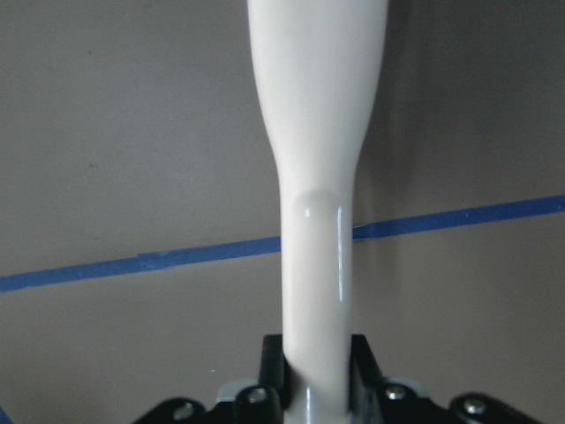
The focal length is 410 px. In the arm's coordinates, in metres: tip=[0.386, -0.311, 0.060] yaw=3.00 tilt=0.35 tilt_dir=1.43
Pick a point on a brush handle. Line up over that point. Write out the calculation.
Brush handle: at (316, 49)
Where the gripper would land: (306, 267)
Error right in the image ≈ -0.001 m
Error up in the image ≈ 0.114 m
Image right, in the arm's axes = (cos(yaw), sin(yaw)) = (cos(3.00), sin(3.00)) = (-0.990, 0.141)
Image up, in the arm's axes = (-sin(yaw), cos(yaw)) = (-0.141, -0.990)
Move = error right * image right + error up * image up = -0.001 * (-0.990, 0.141) + 0.114 * (-0.141, -0.990) = (-0.015, -0.113) m
Target = tip + move = (0.386, -0.311) + (-0.015, -0.113) = (0.371, -0.424) m
Length of the move = sqrt((-0.015)^2 + (-0.113)^2) = 0.114 m
Lined up before moving (within 0.02 m)? 0.114 >= 0.02, so no
